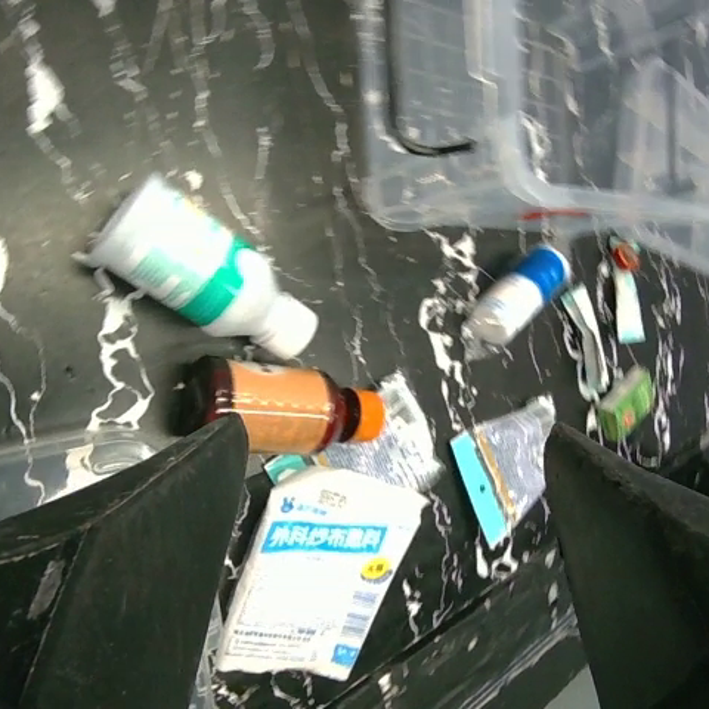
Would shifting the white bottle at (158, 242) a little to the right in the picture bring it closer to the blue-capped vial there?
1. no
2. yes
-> 2. yes
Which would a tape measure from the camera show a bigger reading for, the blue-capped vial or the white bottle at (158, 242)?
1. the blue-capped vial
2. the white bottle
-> 1. the blue-capped vial
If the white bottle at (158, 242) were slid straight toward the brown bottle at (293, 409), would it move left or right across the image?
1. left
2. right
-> 2. right
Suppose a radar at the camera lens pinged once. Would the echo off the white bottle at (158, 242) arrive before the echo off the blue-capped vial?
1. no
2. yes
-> 2. yes
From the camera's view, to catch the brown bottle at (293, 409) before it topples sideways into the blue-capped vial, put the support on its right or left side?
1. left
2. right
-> 2. right
